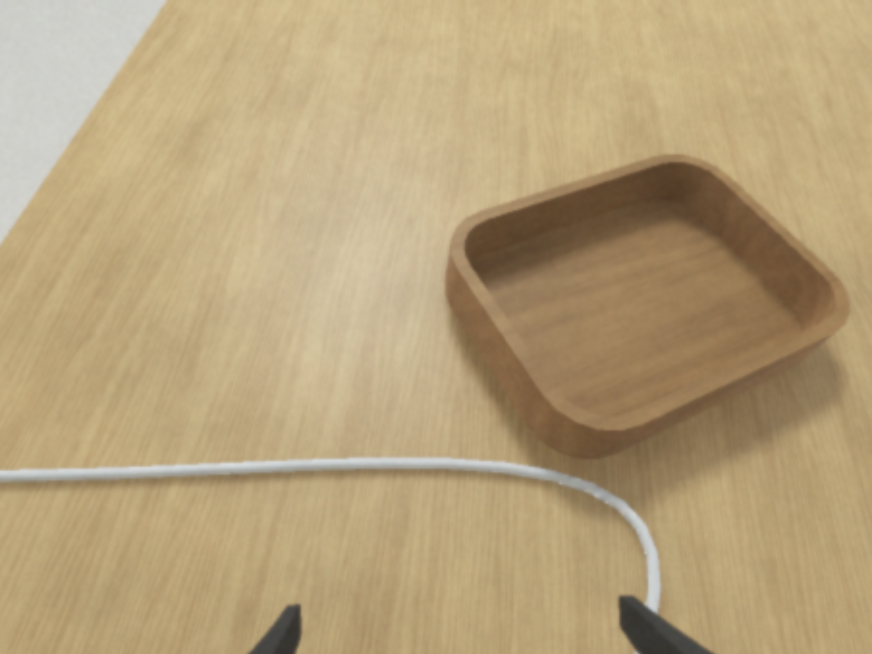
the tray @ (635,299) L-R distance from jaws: 118 millimeters to the right
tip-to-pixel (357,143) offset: 47 millimeters to the left; 206 millimeters up; 266 millimeters forward
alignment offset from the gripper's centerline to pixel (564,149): 96 millimeters to the right; 206 millimeters up
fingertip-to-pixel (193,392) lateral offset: 118 millimeters to the left
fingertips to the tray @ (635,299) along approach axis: 202 millimeters
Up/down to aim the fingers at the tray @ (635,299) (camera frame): Up
